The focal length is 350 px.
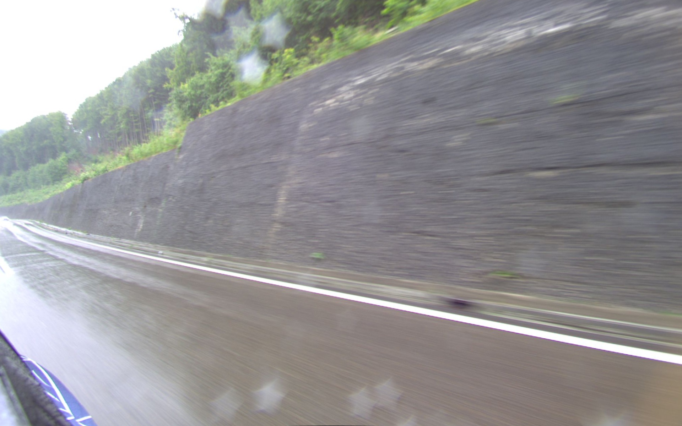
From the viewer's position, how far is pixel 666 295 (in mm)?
4782

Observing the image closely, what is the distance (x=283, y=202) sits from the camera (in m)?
10.9

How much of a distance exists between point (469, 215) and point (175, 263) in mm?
9204

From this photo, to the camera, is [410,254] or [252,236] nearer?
[410,254]

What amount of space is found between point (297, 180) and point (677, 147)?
8.30 metres

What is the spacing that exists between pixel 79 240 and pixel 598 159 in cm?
2740

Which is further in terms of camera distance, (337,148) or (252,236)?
(252,236)

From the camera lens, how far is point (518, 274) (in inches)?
238

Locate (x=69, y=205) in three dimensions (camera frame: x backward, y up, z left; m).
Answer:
(-40.54, 0.67, 30.52)

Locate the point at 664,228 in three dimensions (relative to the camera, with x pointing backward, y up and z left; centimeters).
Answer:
(-499, -23, -462)

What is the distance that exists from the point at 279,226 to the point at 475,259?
19.6ft

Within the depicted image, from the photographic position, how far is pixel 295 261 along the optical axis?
983 centimetres

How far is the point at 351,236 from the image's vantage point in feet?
28.8

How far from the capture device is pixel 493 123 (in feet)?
23.3

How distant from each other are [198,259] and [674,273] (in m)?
11.8

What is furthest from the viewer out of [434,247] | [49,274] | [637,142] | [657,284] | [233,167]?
[233,167]

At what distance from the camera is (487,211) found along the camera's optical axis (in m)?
6.70

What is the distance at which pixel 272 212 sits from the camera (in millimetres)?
11179

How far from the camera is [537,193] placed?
20.2ft

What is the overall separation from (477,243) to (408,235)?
1.50 m

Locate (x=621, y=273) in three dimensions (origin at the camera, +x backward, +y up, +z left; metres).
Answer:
(-5.14, -0.88, -4.15)

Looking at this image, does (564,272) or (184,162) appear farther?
(184,162)

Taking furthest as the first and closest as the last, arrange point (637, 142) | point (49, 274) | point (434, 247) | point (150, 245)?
point (150, 245) > point (49, 274) > point (434, 247) > point (637, 142)
